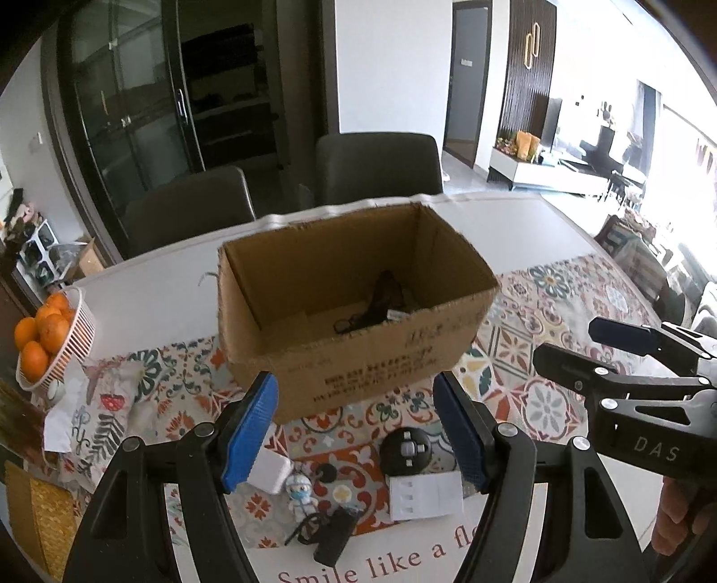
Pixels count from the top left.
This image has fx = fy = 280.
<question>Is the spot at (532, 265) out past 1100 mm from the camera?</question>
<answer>No.</answer>
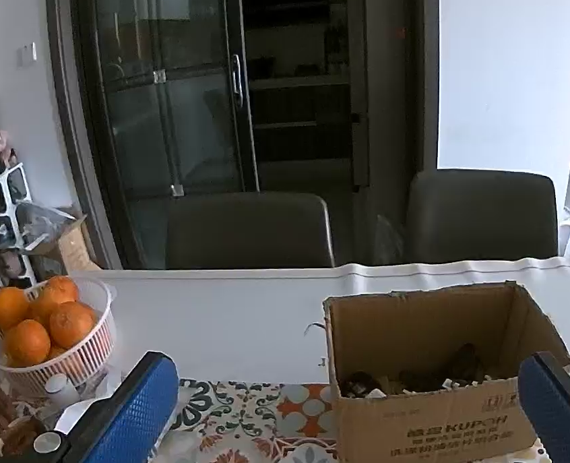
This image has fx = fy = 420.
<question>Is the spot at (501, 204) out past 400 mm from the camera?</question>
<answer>Yes.</answer>
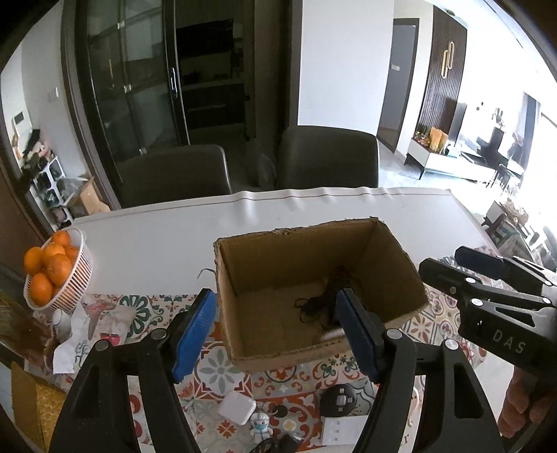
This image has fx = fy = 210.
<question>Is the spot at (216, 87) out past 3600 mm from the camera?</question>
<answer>No.</answer>
